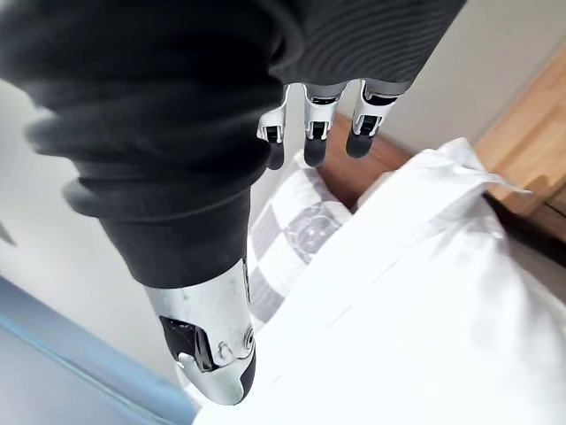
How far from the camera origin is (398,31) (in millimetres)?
66

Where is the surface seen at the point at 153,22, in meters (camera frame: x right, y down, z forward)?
(-0.018, -0.029, 0.039)

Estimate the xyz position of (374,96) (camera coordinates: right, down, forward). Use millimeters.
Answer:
(47, -61, 129)

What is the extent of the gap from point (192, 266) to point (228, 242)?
11 mm

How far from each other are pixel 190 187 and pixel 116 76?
2.2 cm

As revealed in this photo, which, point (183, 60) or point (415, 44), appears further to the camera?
point (415, 44)

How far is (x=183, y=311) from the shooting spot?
0.074 m

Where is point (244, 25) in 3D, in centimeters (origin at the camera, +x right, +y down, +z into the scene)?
(-0.5, -3.5, 4.6)

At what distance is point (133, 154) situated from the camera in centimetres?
5.0

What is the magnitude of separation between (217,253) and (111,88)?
41mm

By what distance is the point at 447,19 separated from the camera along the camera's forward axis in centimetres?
6.7

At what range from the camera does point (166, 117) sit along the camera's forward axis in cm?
4.7

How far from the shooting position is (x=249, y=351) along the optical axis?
3.65 inches

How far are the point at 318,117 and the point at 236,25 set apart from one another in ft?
0.422

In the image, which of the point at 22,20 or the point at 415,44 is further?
the point at 415,44

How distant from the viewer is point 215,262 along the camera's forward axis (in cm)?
7.0

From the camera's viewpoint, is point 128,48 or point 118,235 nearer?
point 128,48

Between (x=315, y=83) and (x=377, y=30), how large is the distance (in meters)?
0.022

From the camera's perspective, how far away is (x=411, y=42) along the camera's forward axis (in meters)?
0.070

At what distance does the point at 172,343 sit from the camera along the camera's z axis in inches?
3.27
